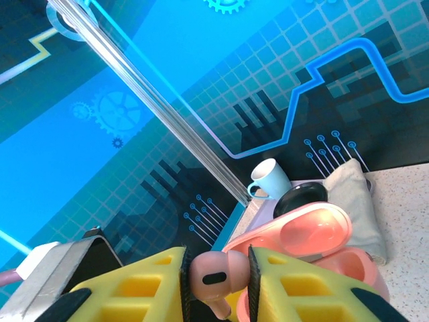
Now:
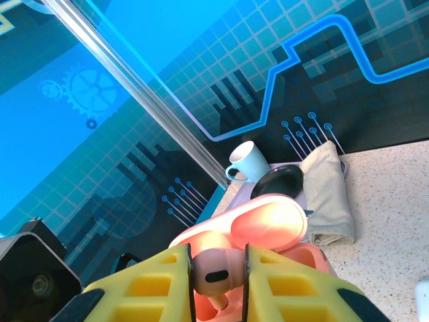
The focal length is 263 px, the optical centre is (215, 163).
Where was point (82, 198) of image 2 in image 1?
[108, 215]
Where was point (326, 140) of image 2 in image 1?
[350, 158]
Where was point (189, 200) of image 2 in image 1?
[210, 217]
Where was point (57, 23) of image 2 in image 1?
[88, 49]
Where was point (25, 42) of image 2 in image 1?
[59, 68]
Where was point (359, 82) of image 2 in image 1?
[384, 101]
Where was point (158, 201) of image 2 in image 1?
[180, 218]
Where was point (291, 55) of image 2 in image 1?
[315, 76]
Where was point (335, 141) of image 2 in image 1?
[359, 159]
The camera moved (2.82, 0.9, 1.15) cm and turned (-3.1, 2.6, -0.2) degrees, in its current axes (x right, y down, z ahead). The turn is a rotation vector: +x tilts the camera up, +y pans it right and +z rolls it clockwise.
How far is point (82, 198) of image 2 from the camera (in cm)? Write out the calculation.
Same point in image 1: (108, 215)
Lens distortion: small
Corrected for the turn = (108, 215) rotated by (3.1, -2.6, 0.2) degrees = (95, 201)
Parallax in x = 95 - 82 = 13 px
Pixels from centre = 95 - 215 = -120 px
Depth = (focal length * move right - pixels from centre * move ahead) / parallax = (263 * 2.82 - (-120) * 1.15) / 13 = (741.66 - (-138)) / 13 = 879.66 / 13 = 67.7 cm
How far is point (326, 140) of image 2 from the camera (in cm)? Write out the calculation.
Same point in image 1: (350, 158)
Lens distortion: small
Corrected for the turn = (350, 158) rotated by (3.1, -2.6, 0.2) degrees = (336, 144)
Parallax in x = 336 - 326 = 10 px
Pixels from centre = 336 - 215 = 121 px
Depth = (focal length * move right - pixels from centre * move ahead) / parallax = (263 * 2.82 - 121 * 1.15) / 10 = (741.66 - 139.15) / 10 = 602.51 / 10 = 60.3 cm
